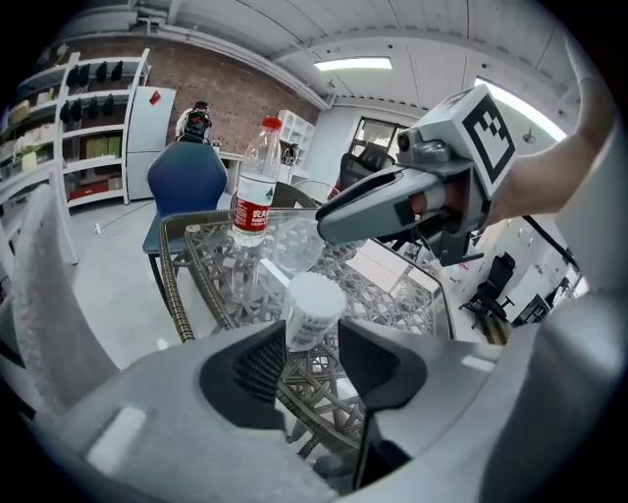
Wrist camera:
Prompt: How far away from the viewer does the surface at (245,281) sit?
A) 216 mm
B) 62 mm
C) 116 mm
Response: A

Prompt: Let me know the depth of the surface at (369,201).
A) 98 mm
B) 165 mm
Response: A

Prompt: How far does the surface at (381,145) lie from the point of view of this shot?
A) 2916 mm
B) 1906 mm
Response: A

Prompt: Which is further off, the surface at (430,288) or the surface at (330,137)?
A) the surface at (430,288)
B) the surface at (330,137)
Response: B

